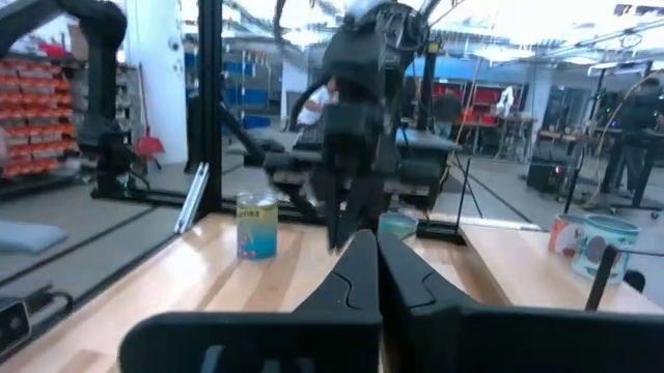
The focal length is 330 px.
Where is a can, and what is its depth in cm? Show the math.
Position in the image: (256, 212)
Edges: (257, 194), (257, 259)
Apparent size = 259 - 194 = 65 px
Physical size ≈ 11.0 cm
Distance from the camera = focal length · physical size / apparent size = 330 · 11.0 / 65 = 55.8 cm
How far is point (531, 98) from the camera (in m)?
4.350
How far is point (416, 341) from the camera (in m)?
0.061
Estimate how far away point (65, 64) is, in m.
3.159
